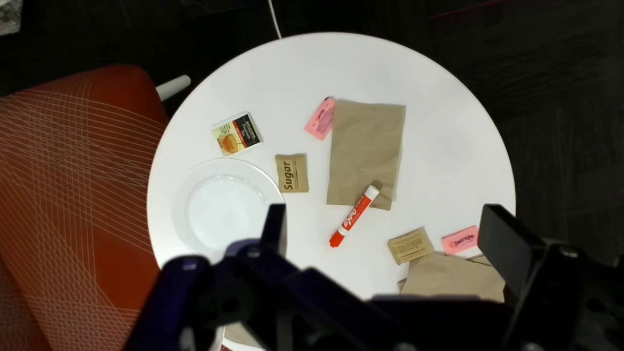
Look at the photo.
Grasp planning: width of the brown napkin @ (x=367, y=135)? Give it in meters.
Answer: Somewhere near 0.106 m.
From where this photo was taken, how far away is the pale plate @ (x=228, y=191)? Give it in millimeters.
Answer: Maybe 571 mm.
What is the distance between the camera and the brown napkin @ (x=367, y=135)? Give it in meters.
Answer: Around 0.548 m.
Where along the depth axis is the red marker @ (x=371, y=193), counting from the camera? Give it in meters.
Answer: Its depth is about 0.557 m.
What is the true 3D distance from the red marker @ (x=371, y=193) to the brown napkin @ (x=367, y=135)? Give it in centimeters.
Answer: About 9.0 cm apart.
